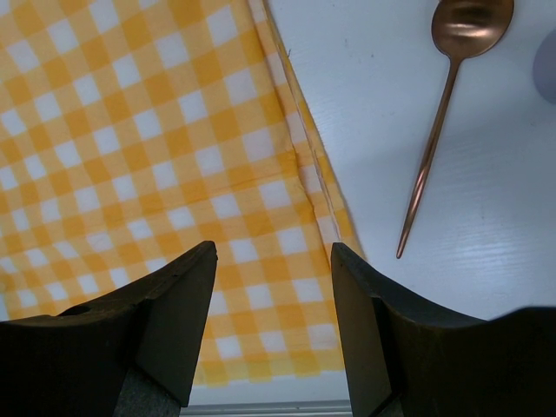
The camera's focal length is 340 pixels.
* **fingertip-to-copper spoon lateral offset (millimetres; count right as positive):** 131
